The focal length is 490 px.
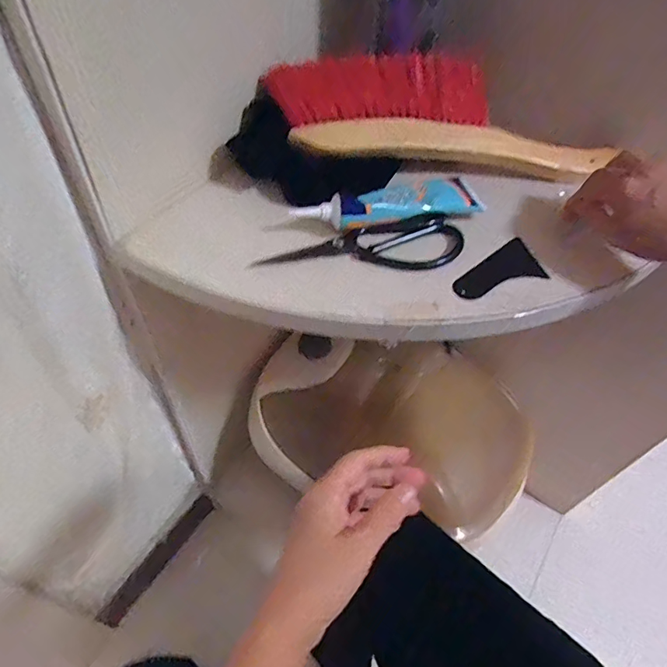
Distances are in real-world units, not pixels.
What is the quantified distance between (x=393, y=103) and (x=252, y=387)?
1.518 feet

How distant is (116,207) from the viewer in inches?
18.14

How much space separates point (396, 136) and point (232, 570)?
84.0cm

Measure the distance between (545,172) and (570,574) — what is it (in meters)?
0.735

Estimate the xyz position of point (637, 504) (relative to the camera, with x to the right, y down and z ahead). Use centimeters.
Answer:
(47.8, 26.9, 76.7)

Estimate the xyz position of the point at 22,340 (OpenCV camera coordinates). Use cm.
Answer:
(-27.2, 0.6, 42.7)

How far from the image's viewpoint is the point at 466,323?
400 millimetres

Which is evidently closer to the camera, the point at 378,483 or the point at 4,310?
the point at 378,483

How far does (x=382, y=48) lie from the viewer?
0.491m

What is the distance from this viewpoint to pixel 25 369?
1.470 feet

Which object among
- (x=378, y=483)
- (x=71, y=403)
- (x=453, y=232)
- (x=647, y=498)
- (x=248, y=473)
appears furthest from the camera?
(x=248, y=473)

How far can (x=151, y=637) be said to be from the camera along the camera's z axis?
897 mm

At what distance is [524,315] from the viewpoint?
1.335 ft

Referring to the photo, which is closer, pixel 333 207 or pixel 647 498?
pixel 333 207

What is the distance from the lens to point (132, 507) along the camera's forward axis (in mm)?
733

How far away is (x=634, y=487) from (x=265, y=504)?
632 mm

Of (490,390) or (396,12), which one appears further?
(490,390)

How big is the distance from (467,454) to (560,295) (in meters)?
0.475

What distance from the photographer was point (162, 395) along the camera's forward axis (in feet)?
2.076

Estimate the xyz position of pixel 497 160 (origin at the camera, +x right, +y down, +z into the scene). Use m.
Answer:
(0.168, -0.178, 0.501)

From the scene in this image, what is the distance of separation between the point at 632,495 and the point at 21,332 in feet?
2.826

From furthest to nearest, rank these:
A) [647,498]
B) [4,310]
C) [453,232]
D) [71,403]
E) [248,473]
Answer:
[248,473] → [647,498] → [71,403] → [453,232] → [4,310]

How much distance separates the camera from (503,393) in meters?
0.820
